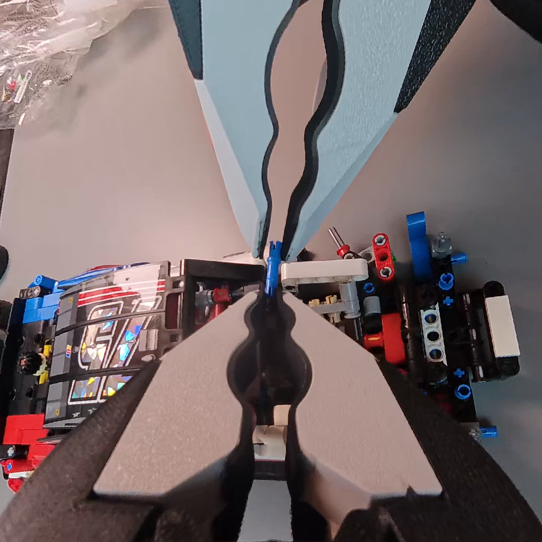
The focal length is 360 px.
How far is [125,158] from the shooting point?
0.32 metres

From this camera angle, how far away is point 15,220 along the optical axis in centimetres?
35.3

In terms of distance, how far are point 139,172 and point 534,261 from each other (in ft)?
0.90

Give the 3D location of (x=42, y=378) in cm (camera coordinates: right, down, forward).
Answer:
(-13.1, 6.3, 19.7)

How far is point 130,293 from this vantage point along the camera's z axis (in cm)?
16.3

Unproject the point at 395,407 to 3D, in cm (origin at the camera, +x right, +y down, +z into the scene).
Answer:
(2.9, 3.2, 7.8)

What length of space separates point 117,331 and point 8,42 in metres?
0.36

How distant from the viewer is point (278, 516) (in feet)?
0.54

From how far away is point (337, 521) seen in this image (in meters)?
0.06

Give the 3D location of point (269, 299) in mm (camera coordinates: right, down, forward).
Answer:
(-1, 13, 138)

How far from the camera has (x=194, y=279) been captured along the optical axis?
6.34 inches

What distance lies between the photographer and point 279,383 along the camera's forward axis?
14.5 cm

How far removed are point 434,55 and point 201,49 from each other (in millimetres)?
68

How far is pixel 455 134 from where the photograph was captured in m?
0.21

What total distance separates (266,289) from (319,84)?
0.16 meters

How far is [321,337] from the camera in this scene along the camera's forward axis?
10.3 cm
